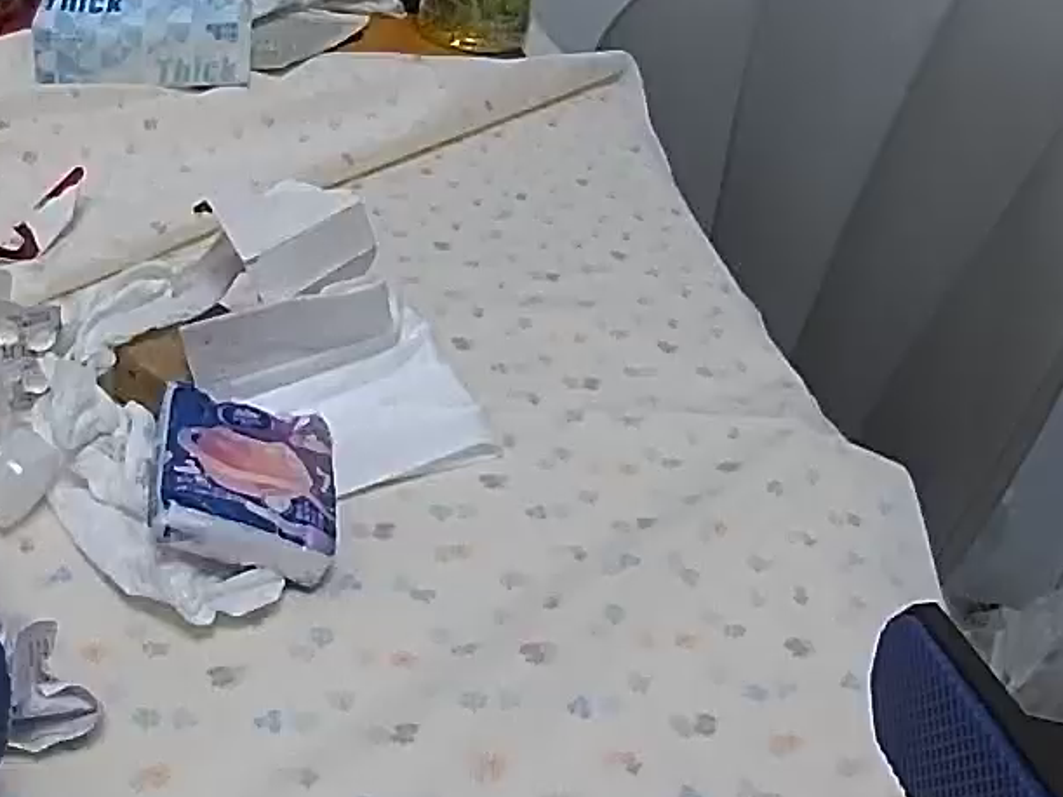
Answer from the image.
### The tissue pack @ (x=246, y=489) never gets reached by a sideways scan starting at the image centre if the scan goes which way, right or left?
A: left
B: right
B

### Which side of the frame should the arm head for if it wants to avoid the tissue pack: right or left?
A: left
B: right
B

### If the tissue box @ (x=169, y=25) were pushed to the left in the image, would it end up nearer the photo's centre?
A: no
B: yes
A

